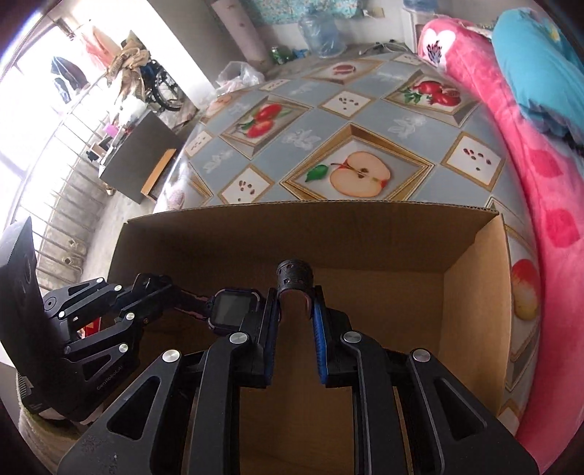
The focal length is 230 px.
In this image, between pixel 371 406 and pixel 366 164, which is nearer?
pixel 371 406

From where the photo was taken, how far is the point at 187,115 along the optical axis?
1475mm

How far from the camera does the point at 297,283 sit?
0.105m

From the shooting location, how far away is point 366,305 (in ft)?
0.580

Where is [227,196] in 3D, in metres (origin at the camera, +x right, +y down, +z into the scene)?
(-0.095, -0.057, 0.285)

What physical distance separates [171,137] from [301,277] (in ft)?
4.872

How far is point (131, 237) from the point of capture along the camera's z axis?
17.2cm

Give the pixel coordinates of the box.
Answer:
(474,292)

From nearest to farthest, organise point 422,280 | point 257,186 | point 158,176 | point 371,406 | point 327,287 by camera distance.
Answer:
point 371,406, point 422,280, point 327,287, point 257,186, point 158,176

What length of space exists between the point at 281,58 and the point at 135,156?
1338 millimetres

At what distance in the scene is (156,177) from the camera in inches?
37.80

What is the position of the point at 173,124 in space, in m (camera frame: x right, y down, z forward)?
(-1.080, -0.982, 1.517)

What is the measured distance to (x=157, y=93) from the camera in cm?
130.9

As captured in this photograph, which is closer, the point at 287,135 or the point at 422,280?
the point at 422,280

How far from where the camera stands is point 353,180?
0.756 ft

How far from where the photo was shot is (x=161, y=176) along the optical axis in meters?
1.017

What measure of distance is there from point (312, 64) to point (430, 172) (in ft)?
5.288

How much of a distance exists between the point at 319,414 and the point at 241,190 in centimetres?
26.8
